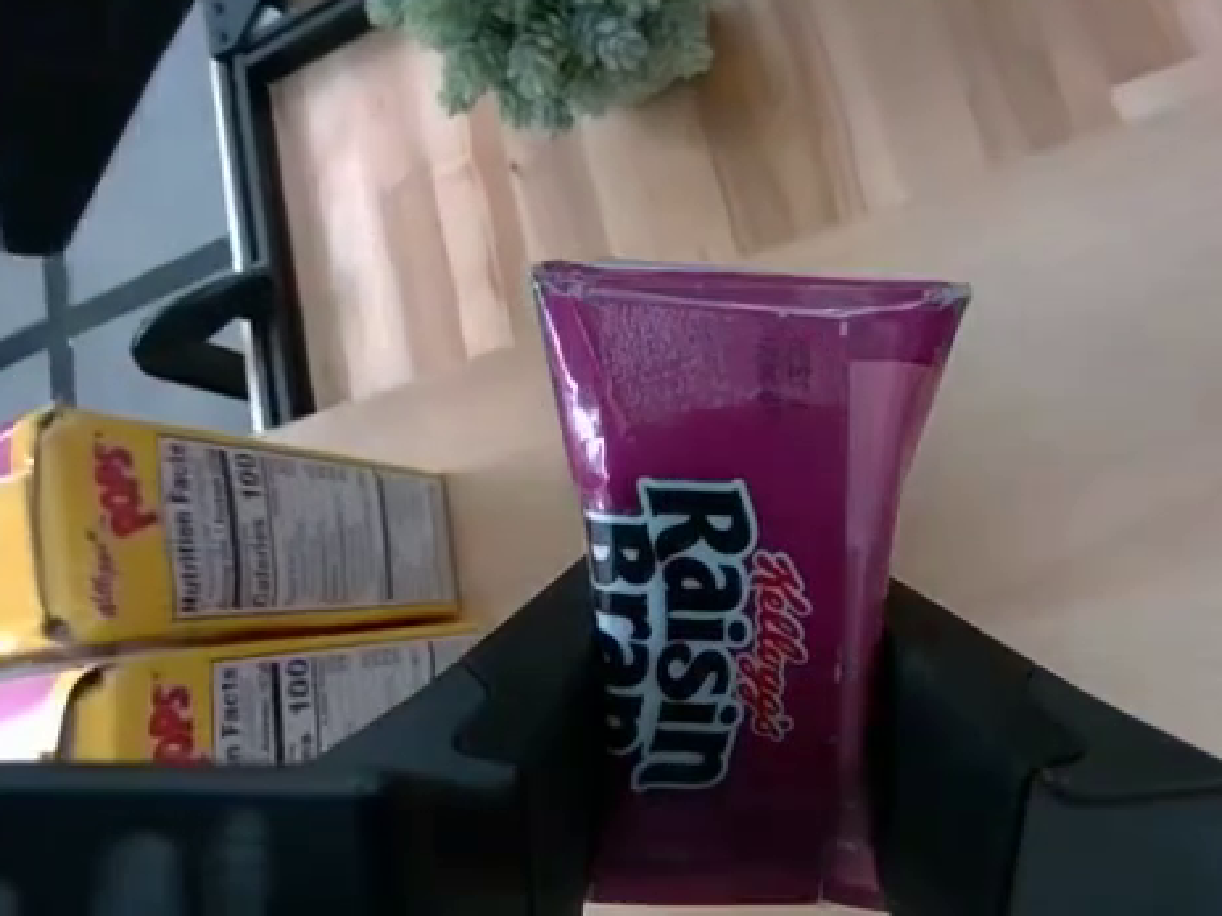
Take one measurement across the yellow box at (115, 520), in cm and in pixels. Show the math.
Physical size ≈ 4.2 cm
Edge pixels: (104, 419), (129, 642)
Size in the image = √((129 − 104)² + (642 − 419)²) = 224 px
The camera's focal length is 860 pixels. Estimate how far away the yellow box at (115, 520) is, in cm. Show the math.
Depth = focal length × physical size / size in the image = 860 × 4.2 / 224 = 16.1 cm
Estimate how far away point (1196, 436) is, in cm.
19.1
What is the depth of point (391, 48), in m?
0.48
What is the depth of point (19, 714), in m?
0.14
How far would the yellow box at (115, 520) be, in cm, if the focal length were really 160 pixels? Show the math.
Depth = focal length × physical size / size in the image = 160 × 4.2 / 224 = 3.0 cm
